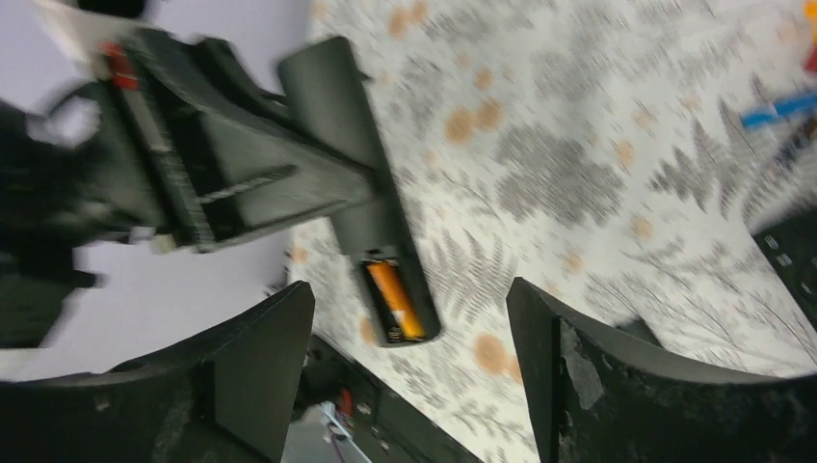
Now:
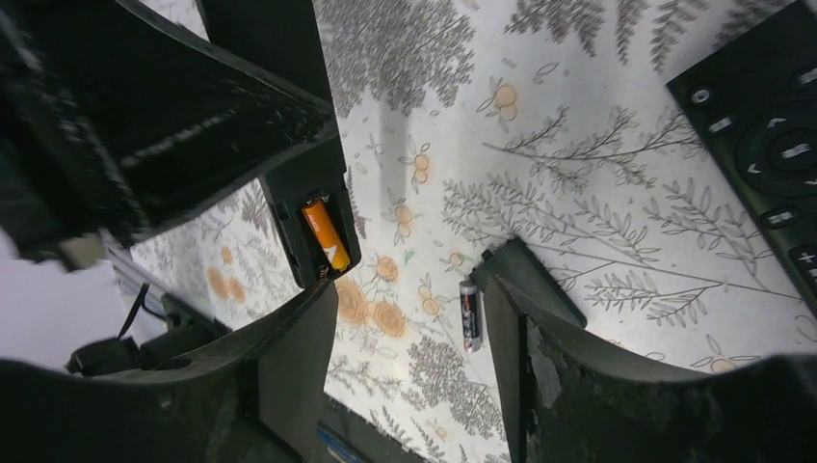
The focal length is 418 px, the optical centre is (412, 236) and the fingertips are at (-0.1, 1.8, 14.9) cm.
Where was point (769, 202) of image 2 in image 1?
out of view
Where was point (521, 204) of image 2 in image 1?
[645, 295]
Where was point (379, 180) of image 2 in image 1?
[539, 268]
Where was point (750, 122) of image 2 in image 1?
[803, 263]
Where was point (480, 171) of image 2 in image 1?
[617, 270]
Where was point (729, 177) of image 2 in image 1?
[793, 294]
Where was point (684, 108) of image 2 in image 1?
[763, 249]
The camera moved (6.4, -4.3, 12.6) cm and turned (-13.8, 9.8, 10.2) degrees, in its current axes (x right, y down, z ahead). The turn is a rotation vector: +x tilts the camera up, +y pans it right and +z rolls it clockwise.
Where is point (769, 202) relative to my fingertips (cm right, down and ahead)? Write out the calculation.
Match in image 1: out of view, so can't triangulate
Estimated depth ≈ 13.6 cm
Right of the camera ≈ 11.8 cm
Down from the camera ≈ -1.1 cm
From the fingertips = (right, down, depth) − fingertips = (11.8, -1.1, 13.6) − (-0.1, 1.8, 14.9) = (11.9, -2.9, -1.3) cm
Would closing now pinch that exact spot? no
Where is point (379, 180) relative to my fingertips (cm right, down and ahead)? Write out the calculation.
Match in image 1: (539, 268)
Lens distortion: small
With the camera's turn undone = (539, 268) rotated by (13.8, -9.8, -10.2) degrees = (460, 151)
Parallax in x = 460 − 379 = 81 px
Pixels from centre = 460 − 412 = 48 px
Depth = (focal length × move right − pixels from centre × move ahead) ÷ parallax = (418 × 6.4 − 48 × 12.6) ÷ 81 = (2675.2 − 604.8) ÷ 81 = 2070.4 ÷ 81 = 25.6 cm
Right of the camera = (x − centre x) × depth ÷ focal length = (379 − 412) × 25.6 ÷ 418 = -2.0 cm
Down from the camera = (y − centre y) × depth ÷ focal length = (180 − 236) × 25.6 ÷ 418 = -3.4 cm
From the fingertips = (right, down, depth) − fingertips = (-2.0, -3.4, 25.6) − (-0.1, 1.8, 14.9) = (-1.9, -5.2, 10.7) cm
Would closing now pinch that exact spot? no
